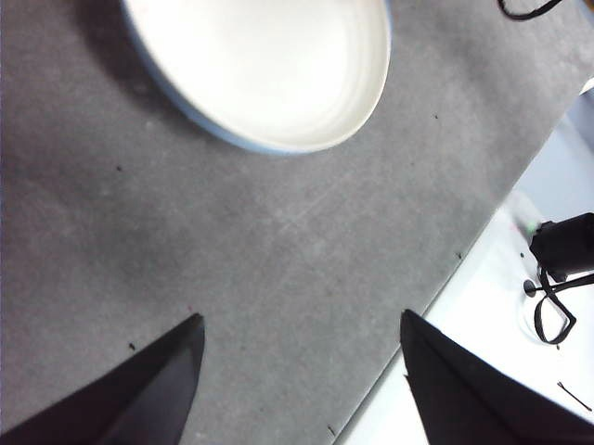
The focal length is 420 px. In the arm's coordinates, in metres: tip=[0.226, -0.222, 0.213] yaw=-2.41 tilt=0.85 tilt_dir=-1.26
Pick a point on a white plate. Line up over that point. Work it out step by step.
White plate: at (270, 65)
Spot straight below the gripper: (187, 370)
Offset right in the picture: about 0.037 m
Offset up in the picture: about 0.239 m
Picture right, in the arm's axes = (cos(yaw), sin(yaw)) = (cos(-2.41), sin(-2.41)) = (-0.744, -0.668)
Picture up, in the arm's axes = (-sin(yaw), cos(yaw)) = (0.668, -0.744)
Move = offset right * picture right + offset up * picture up = 0.037 * (-0.744, -0.668) + 0.239 * (0.668, -0.744) = (0.132, -0.203) m
Target = tip + move = (0.226, -0.222) + (0.132, -0.203) = (0.358, -0.425) m
Distance to move = sqrt(0.132^2 + (-0.203)^2) = 0.242 m
Lined up already (within 0.02 m)? 0.242 >= 0.02, so no
